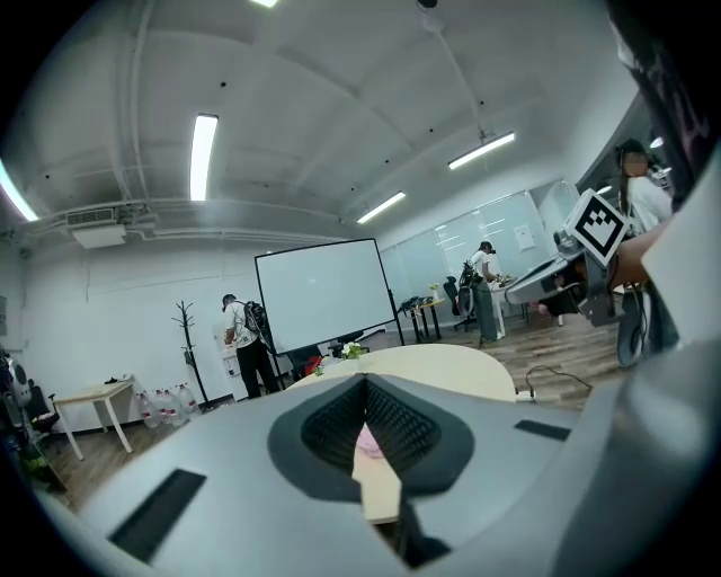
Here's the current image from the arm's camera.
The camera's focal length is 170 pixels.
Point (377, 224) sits 4.8 m from the camera.
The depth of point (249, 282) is 2.9 m.
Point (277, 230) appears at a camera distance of 3.5 m.
